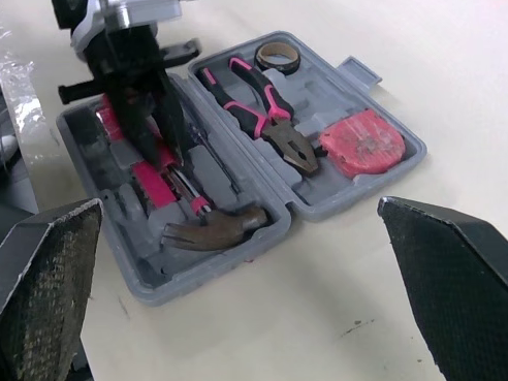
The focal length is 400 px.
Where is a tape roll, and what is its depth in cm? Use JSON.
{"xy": [281, 50], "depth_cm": 38.8}
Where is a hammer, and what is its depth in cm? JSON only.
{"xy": [224, 230], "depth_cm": 26.7}
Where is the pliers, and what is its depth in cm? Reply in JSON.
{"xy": [275, 127], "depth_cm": 32.5}
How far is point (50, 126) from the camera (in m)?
0.372
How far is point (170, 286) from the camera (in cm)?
25.1
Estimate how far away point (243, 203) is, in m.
0.289
